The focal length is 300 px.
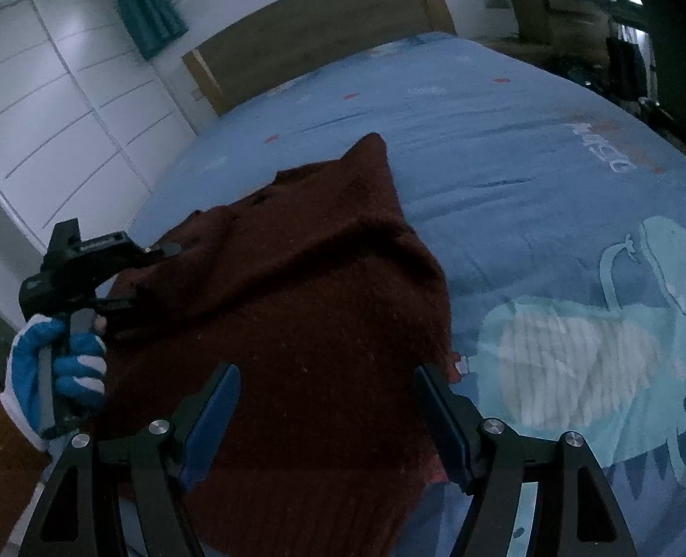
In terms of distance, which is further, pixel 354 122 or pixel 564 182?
pixel 354 122

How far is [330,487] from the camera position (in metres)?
0.15

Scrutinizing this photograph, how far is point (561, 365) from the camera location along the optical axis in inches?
5.96

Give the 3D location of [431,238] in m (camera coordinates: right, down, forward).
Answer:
(0.080, -0.036, 0.263)

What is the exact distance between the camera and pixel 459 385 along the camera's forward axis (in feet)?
0.58

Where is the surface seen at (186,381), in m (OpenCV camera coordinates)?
(-0.150, 0.099, 0.248)

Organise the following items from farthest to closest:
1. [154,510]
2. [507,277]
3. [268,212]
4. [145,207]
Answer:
1. [145,207]
2. [268,212]
3. [507,277]
4. [154,510]

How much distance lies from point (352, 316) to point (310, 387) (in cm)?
6.0

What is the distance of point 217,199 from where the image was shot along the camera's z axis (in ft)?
1.79

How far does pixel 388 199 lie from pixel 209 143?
3.548 ft

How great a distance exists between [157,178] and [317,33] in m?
1.23

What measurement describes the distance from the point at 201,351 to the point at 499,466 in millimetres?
272

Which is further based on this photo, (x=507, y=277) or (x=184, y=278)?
(x=184, y=278)

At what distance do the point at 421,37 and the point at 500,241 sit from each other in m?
1.52

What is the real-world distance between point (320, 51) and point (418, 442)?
1.82 metres

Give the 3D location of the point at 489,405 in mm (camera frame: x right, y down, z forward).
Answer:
(92, 78, 159)

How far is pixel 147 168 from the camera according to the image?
53.32 inches

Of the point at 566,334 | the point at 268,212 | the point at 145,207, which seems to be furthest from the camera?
the point at 145,207

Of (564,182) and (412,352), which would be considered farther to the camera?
(564,182)

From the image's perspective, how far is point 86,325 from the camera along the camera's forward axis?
227 millimetres

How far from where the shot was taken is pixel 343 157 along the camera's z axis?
1.158 ft

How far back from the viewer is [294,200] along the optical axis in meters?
0.34

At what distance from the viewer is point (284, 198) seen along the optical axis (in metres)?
0.35
